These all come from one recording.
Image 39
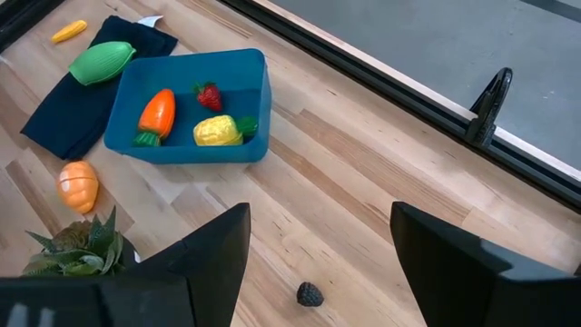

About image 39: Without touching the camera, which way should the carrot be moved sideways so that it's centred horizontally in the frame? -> Right
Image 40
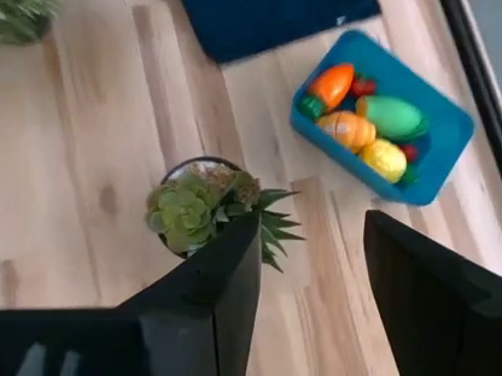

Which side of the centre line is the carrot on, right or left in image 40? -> Right
